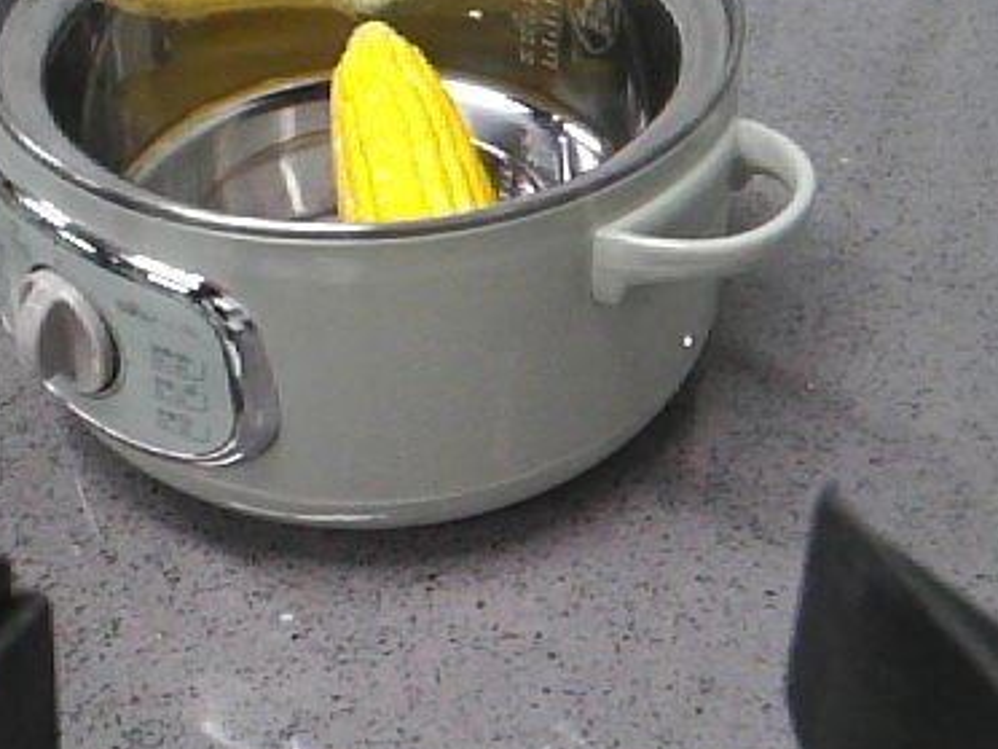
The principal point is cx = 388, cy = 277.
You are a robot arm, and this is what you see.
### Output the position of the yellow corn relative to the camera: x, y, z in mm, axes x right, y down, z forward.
(5, -49, 437)

